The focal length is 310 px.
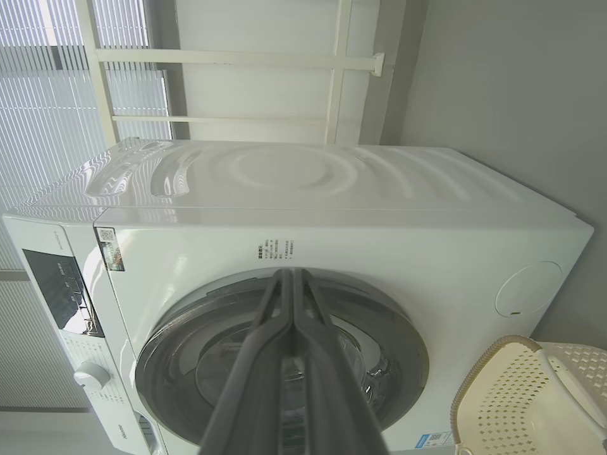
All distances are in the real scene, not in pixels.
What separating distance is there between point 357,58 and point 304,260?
88.5 cm

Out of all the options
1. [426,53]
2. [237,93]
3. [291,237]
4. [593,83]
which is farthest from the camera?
[237,93]

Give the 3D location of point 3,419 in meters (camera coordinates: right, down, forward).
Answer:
(-1.827, 1.180, 1.665)

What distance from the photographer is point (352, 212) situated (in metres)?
0.432

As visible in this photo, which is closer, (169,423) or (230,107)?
(169,423)

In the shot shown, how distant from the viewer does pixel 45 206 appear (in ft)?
1.262

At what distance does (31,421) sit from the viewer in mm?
1679

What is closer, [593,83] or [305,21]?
[593,83]

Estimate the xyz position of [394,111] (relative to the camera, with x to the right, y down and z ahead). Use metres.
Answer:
(0.297, -0.382, 1.030)

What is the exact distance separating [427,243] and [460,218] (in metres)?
0.065

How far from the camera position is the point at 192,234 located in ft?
1.236

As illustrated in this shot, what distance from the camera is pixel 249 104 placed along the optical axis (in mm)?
1090

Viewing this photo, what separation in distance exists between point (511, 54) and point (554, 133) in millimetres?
212

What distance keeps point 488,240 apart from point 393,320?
0.165 metres

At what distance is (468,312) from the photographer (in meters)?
0.485

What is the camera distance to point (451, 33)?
0.813 m

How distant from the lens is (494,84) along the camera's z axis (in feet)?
2.201

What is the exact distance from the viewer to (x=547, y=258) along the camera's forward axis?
0.448 m

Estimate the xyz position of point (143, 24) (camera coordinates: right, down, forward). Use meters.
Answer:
(-0.507, -0.644, 0.921)

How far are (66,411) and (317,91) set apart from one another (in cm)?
231.4

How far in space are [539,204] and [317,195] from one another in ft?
1.149

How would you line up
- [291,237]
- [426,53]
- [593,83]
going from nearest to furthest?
[291,237], [593,83], [426,53]

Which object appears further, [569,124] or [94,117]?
[94,117]
